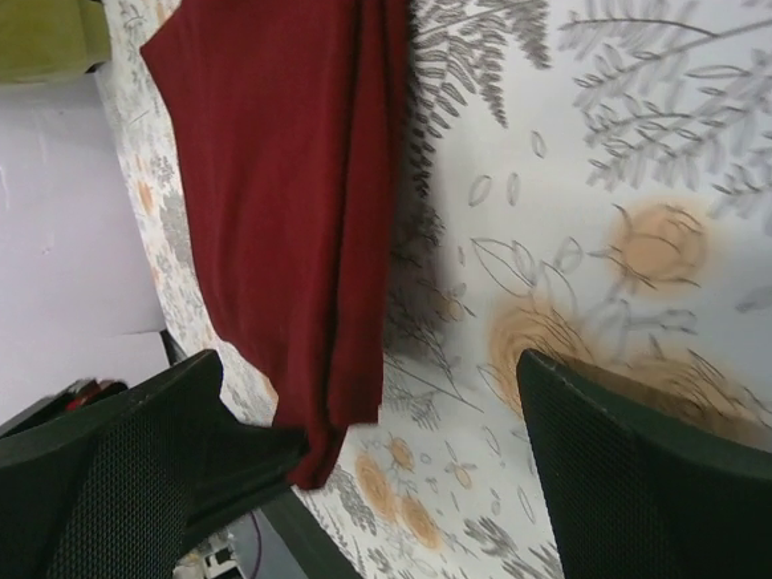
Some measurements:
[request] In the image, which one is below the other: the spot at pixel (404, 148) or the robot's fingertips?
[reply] the robot's fingertips
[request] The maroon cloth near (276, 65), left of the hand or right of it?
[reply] left
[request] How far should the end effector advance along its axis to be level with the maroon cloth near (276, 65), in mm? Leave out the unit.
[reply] 118
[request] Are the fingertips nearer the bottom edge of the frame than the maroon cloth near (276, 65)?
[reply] yes
